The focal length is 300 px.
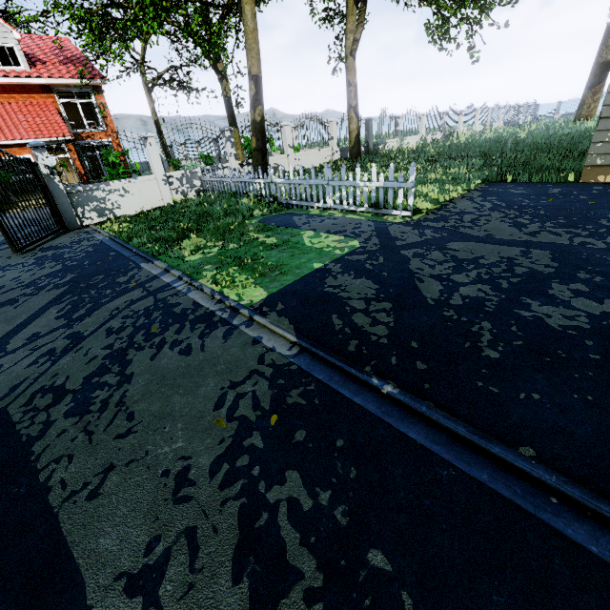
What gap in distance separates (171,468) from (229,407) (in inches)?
23.7

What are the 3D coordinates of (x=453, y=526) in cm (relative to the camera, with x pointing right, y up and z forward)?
(81, -121, 167)

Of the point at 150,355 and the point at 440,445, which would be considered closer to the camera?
the point at 440,445

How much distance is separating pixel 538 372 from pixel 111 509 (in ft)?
10.8

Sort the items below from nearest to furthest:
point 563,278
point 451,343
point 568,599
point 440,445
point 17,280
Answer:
1. point 568,599
2. point 440,445
3. point 451,343
4. point 563,278
5. point 17,280

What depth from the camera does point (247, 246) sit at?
20.7 feet

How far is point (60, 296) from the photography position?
5105 mm

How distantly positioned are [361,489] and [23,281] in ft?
24.1

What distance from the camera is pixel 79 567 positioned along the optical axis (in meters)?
1.67

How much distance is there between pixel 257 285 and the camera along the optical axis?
467 cm

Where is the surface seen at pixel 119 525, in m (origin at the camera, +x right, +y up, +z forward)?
(-1.12, -1.33, 1.84)

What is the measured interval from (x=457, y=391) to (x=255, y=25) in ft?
47.2

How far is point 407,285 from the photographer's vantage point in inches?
157

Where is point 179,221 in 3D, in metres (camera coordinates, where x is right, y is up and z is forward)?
(-3.69, 2.45, 8.98)

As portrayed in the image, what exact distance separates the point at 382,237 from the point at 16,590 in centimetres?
576

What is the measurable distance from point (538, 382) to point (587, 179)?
326 inches

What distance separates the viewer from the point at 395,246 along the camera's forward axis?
206 inches

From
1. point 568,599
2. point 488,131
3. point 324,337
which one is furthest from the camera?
point 488,131

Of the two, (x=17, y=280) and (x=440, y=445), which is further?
(x=17, y=280)

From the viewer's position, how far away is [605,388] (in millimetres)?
2289

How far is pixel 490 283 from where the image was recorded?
3.78 metres

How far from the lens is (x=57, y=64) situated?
742 inches

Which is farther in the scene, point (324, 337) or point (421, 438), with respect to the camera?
point (324, 337)
